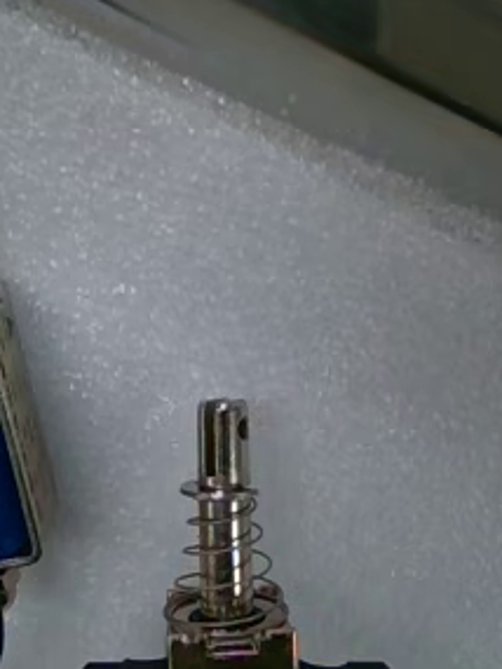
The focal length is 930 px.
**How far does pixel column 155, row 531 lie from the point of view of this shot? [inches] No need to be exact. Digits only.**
5

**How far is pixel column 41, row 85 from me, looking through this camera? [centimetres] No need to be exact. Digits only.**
10

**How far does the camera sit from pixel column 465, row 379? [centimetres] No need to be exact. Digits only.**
12

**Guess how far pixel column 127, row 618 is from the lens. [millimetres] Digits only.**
124

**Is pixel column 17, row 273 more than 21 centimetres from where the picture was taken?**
Nope

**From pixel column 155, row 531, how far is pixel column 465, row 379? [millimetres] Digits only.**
44

